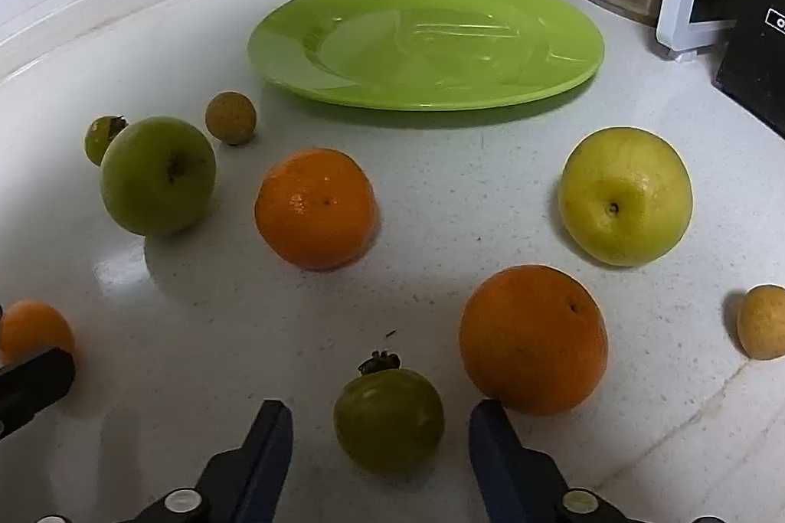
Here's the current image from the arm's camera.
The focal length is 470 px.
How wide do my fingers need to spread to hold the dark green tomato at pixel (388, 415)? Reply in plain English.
The dark green tomato at pixel (388, 415): about 0.027 m.

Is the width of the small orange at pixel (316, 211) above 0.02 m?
yep

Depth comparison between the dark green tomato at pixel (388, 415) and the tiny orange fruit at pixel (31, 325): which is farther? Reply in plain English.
The tiny orange fruit is further away.

